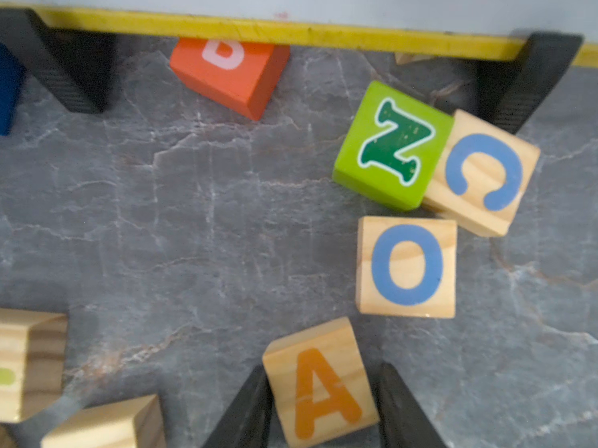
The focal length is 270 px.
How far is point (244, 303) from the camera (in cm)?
10.0
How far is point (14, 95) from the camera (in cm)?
10.3
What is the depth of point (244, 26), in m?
0.082
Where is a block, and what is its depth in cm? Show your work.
Location: (321, 387)
Opposite edges: (274, 398), (365, 370)
Span in pixels = sqrt((365 - 274)**2 + (398 - 370)**2) = 95 px
True span ~ 3.0 cm
Distance = focal length * true span / span in pixels = 270 * 3.0 / 95 = 8.5 cm
